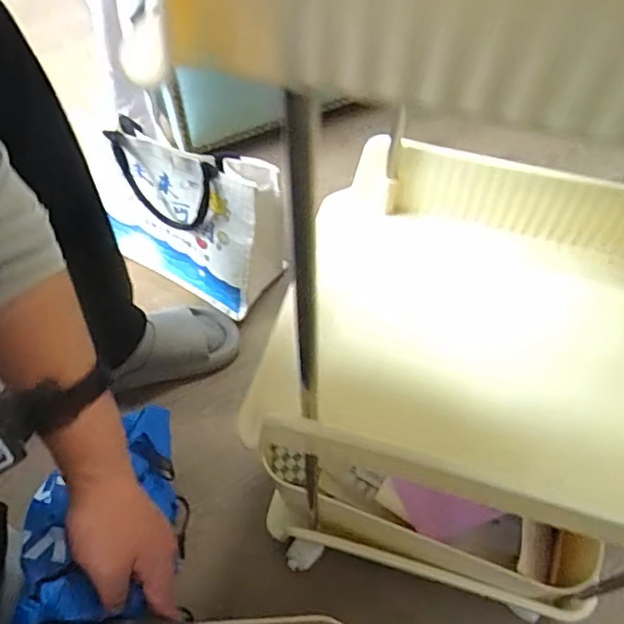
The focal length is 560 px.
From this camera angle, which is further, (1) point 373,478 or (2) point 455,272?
(1) point 373,478

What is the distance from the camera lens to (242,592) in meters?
0.742

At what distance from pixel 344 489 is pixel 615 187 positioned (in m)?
0.440

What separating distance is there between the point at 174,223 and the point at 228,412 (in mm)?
312

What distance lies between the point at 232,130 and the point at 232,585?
82.8 cm

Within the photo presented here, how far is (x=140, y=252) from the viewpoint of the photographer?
100.0 centimetres

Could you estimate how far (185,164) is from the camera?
0.810 m

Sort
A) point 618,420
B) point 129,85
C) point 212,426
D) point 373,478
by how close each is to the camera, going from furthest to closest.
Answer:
1. point 129,85
2. point 212,426
3. point 373,478
4. point 618,420

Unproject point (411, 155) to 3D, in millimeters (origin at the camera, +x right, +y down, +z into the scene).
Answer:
(93, -146, 527)

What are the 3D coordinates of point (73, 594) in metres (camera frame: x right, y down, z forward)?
(-0.185, 0.219, 0.438)

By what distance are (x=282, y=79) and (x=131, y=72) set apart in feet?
3.125

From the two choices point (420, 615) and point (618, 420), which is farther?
point (420, 615)

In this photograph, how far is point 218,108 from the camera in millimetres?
1071

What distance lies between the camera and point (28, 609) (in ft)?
1.416

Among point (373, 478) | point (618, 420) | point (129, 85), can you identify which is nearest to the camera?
point (618, 420)

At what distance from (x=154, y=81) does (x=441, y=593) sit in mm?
926

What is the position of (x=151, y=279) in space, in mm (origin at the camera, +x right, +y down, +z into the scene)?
(-285, -57, 1004)

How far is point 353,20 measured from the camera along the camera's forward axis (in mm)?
150

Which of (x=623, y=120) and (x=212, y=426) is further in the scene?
(x=212, y=426)

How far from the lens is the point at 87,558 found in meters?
0.419

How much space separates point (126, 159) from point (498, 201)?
1.831 feet

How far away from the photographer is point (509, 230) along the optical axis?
575mm

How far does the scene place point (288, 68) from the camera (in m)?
0.167
